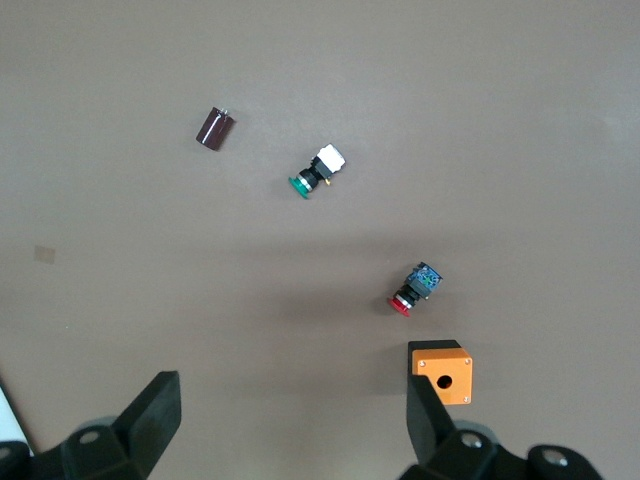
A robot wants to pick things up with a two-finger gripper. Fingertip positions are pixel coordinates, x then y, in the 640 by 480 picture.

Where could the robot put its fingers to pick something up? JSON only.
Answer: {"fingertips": [[392, 309], [432, 264]]}

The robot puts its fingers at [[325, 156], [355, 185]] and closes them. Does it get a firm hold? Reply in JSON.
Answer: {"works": false, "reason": "finger_hits_object"}

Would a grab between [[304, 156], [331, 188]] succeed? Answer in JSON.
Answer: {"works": true}

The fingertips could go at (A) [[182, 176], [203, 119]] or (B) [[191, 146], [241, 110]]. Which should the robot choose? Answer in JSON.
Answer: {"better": "B", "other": "finger_hits_object"}

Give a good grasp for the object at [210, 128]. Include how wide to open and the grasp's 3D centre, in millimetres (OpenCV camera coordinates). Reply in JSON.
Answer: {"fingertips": [[200, 120], [232, 139]], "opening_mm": 51, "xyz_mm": [-147, -155, 537]}

